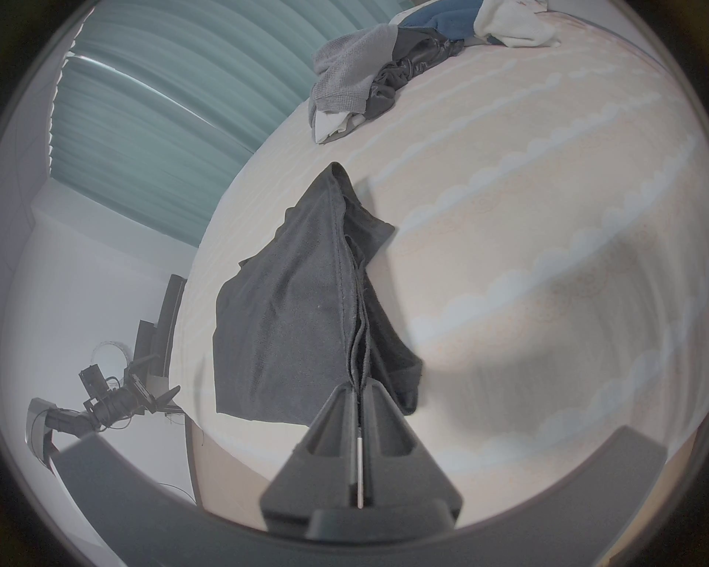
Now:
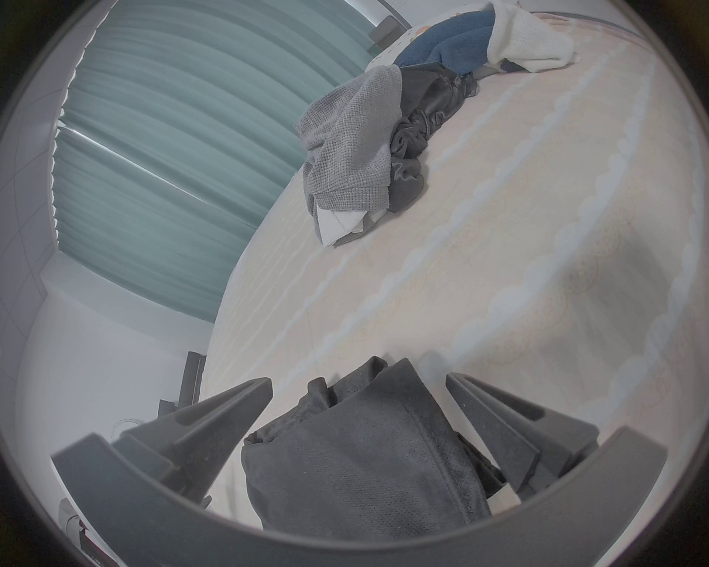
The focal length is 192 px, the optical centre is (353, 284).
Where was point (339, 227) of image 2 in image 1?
[329, 125]
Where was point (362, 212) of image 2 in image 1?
[346, 112]
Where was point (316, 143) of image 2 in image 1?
[324, 68]
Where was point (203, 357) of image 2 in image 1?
[184, 279]
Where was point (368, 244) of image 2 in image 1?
[347, 138]
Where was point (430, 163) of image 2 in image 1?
[402, 92]
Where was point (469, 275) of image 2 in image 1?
[398, 142]
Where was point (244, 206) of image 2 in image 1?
[245, 130]
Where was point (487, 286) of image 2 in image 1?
[406, 145]
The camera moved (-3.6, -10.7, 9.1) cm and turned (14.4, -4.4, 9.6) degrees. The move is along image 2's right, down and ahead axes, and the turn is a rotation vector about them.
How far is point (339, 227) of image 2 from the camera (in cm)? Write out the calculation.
In image 1: (329, 125)
Lens distortion: too large to triangulate
Estimated depth ~ 21.1 cm
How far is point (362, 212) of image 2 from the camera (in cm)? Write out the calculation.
In image 1: (346, 112)
Lens distortion: too large to triangulate
Estimated depth ~ 17.8 cm
